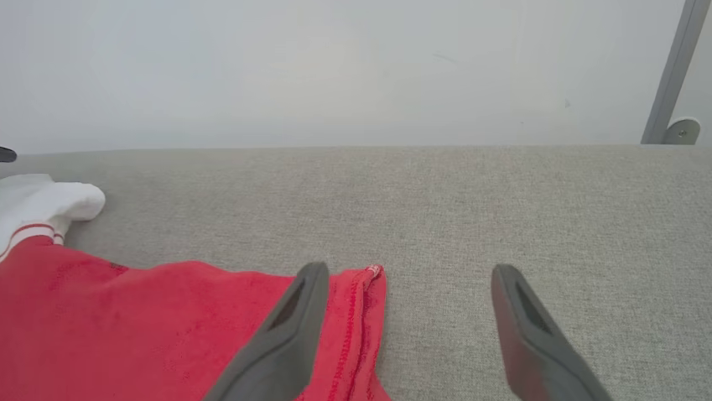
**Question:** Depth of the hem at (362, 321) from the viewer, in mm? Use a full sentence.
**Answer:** Measured from the camera, the hem at (362, 321) is 232 millimetres away.

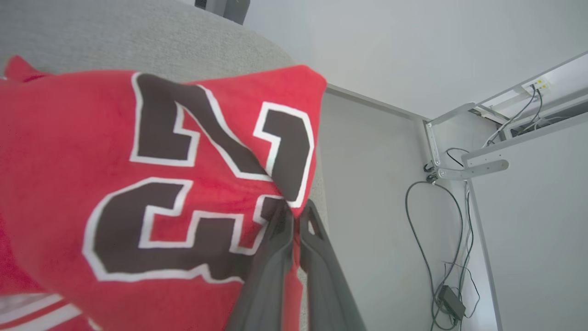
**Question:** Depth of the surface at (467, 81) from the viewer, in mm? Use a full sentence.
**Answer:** Measured from the camera, the surface at (467, 81) is 854 millimetres away.

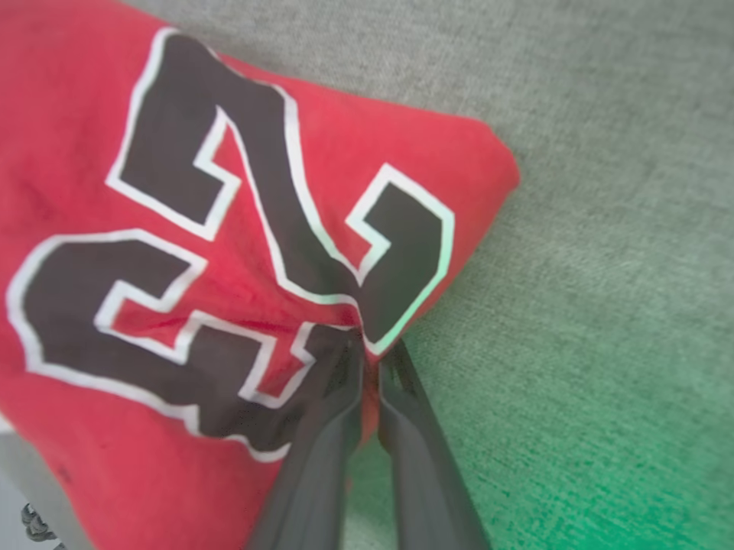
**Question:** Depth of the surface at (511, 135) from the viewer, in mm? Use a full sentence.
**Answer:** Measured from the camera, the surface at (511, 135) is 88 millimetres away.

